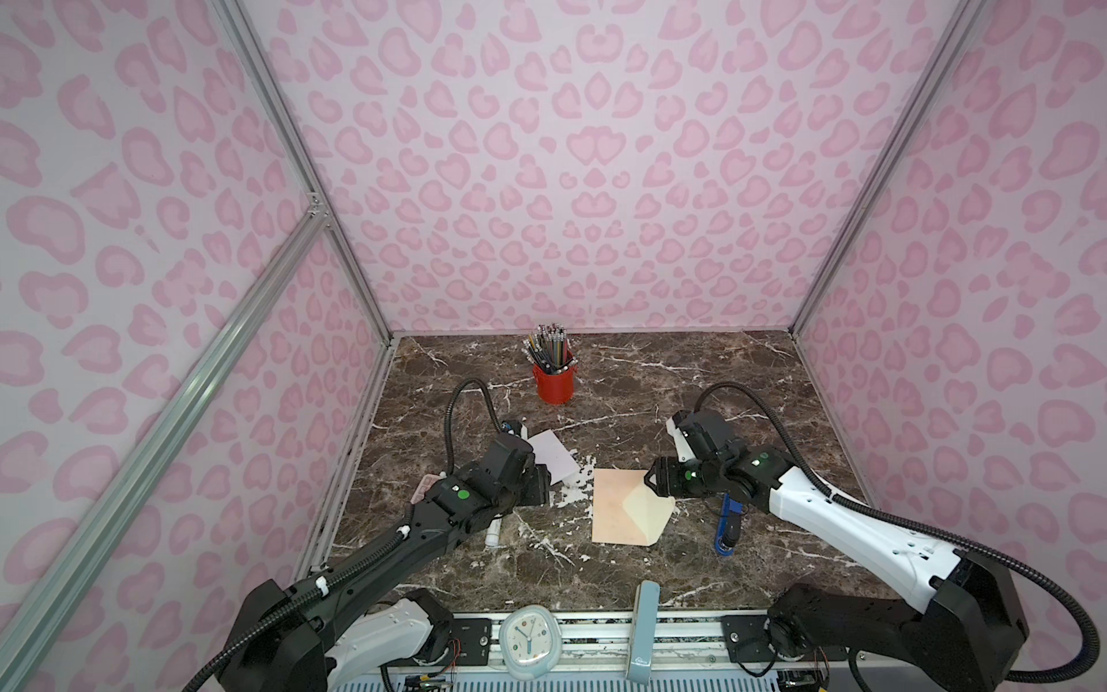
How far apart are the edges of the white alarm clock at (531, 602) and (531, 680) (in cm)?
11.0
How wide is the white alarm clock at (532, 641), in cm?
11.1
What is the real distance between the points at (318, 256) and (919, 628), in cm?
118.6
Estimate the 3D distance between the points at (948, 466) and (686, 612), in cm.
55.4
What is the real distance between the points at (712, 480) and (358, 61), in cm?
94.1
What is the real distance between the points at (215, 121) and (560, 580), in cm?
97.6
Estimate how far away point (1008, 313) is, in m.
0.687
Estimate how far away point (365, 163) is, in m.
0.903
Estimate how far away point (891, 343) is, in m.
0.927
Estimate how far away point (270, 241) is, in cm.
82.2
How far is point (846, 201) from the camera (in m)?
0.975
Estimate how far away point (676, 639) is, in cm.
76.4
